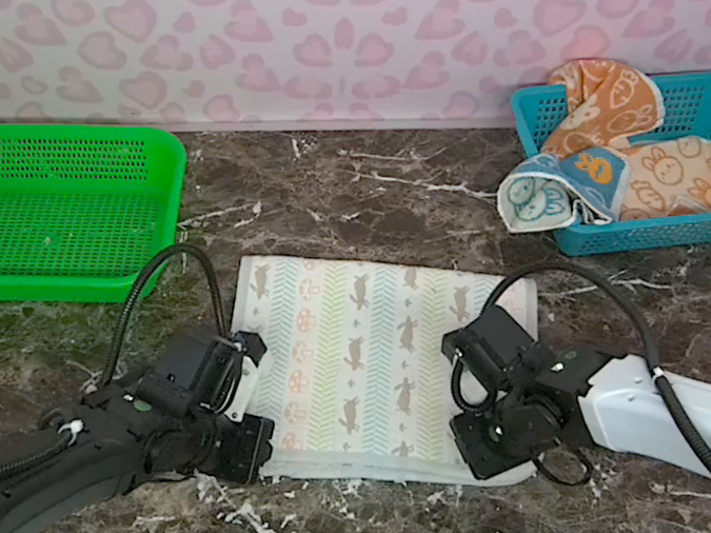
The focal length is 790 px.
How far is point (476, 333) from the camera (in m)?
0.725
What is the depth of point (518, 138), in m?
1.081
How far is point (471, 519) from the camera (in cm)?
85.7
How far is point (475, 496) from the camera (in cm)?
87.0
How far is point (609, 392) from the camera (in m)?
0.602
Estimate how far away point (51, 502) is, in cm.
54.0
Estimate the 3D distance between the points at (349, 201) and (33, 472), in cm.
68.5
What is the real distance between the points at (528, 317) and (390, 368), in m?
0.182
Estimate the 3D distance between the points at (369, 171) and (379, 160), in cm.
3.0
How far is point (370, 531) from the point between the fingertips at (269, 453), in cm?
13.6
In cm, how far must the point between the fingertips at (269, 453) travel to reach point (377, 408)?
14.2
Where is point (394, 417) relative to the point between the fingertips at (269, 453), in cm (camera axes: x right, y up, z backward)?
14.5, 2.6, -5.0
